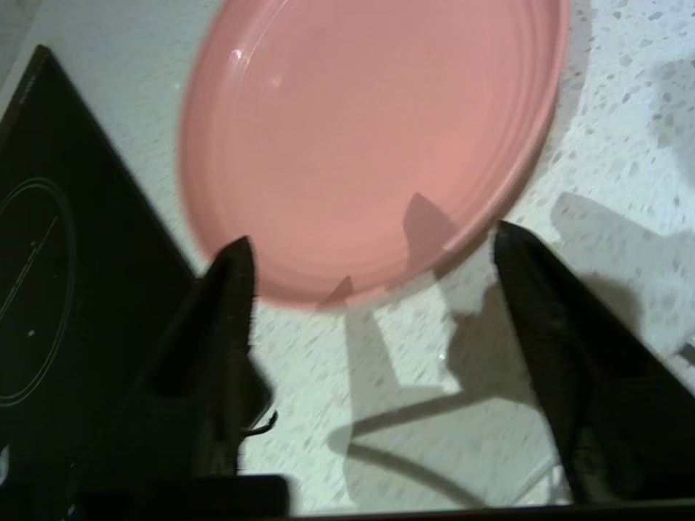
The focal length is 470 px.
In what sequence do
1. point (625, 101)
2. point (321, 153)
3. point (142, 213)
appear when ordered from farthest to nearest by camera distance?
1. point (142, 213)
2. point (321, 153)
3. point (625, 101)

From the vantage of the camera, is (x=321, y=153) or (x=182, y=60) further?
(x=182, y=60)

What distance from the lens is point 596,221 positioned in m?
0.166

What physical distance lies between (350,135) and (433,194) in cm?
5.8

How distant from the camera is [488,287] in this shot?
189mm

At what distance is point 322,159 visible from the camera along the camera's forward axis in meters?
0.241

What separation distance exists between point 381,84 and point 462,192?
71 millimetres

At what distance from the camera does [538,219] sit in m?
0.178

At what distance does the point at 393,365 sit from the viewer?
0.697ft

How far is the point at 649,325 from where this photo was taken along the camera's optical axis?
152 millimetres

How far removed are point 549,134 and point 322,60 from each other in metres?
0.127

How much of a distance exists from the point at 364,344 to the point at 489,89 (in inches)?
4.83

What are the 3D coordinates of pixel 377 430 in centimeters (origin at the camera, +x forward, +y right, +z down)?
(21.2, 1.3, 7.7)

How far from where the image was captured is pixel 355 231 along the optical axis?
22.0 cm

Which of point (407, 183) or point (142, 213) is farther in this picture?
point (142, 213)

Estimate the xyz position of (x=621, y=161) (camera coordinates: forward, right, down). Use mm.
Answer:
(164, 94, -34)

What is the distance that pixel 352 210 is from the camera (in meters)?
0.224

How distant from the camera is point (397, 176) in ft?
0.693

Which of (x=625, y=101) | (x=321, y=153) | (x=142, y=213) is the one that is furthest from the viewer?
(x=142, y=213)

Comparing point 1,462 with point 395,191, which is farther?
point 1,462

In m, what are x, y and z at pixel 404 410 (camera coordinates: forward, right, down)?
(0.206, 0.025, 0.065)

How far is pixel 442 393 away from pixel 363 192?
0.315ft

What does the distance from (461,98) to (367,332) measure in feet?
0.364
